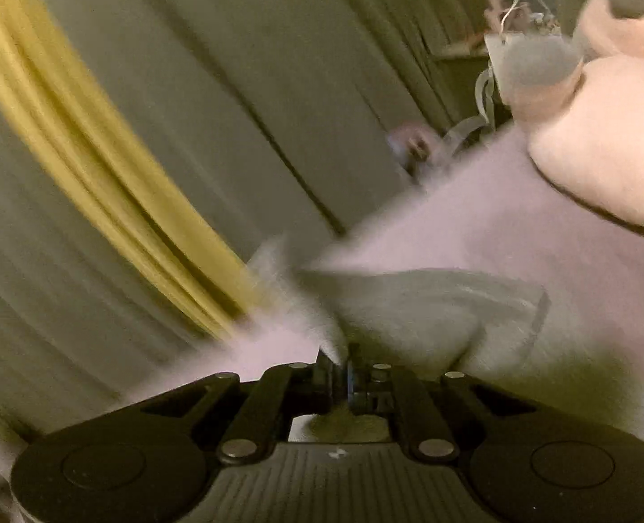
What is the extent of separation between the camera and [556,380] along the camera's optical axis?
7.71 inches

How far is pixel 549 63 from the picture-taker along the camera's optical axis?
0.239m

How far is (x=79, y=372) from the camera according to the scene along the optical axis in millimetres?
1075

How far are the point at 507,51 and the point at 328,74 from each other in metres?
0.757

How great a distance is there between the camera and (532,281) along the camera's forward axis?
0.862ft

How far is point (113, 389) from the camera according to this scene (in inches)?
45.45

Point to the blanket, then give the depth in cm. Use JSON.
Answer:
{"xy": [489, 219], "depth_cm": 34.4}

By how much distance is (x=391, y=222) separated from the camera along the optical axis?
1.479ft

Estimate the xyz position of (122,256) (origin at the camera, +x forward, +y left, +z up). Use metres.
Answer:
(0.968, 0.669, 0.024)

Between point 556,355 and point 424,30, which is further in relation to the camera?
point 424,30

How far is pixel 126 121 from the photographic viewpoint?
0.797 meters

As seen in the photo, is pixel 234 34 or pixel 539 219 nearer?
pixel 539 219

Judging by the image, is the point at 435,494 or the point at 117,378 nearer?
the point at 435,494

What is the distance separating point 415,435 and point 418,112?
1.189m

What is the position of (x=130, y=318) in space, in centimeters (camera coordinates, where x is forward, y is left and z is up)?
(106.5, 70.6, -20.3)

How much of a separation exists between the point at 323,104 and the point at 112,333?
1.103 meters

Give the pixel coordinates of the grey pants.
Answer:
(422, 305)

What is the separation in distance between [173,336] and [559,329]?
4.040ft

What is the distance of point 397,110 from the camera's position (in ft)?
3.376
